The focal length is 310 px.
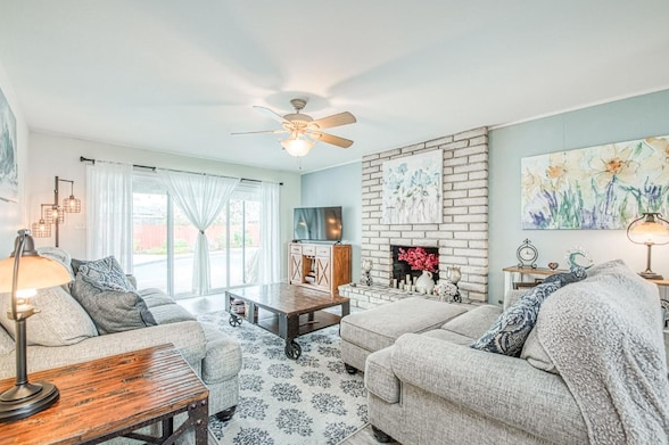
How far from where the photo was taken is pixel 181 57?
2.17m

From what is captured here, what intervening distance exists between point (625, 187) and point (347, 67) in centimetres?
274

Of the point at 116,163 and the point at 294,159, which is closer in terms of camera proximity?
the point at 116,163

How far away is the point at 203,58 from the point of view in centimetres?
218

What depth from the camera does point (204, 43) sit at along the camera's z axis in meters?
2.02

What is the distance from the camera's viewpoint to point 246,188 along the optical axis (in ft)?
19.2

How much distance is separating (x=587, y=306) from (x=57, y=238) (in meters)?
5.29

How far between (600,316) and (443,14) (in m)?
1.67

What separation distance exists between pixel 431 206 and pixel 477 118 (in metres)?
1.22

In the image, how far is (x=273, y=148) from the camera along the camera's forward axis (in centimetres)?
460

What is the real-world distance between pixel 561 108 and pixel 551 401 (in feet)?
10.2

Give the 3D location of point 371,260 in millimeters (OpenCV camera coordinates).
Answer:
(586, 601, 4909)

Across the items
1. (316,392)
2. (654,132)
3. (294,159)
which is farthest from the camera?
(294,159)

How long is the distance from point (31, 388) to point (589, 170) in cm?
421

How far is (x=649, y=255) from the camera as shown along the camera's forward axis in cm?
256

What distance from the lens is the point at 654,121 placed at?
273cm

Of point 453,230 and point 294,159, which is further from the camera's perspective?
point 294,159

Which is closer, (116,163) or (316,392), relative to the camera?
(316,392)

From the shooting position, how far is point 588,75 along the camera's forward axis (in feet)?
8.07

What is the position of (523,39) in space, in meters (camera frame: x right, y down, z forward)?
(1.20, -1.16, 1.97)

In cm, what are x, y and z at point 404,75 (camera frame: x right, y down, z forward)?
(54, -114, 242)

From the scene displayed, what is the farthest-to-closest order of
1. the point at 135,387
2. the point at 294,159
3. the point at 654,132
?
the point at 294,159
the point at 654,132
the point at 135,387

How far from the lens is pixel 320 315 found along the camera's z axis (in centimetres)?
355
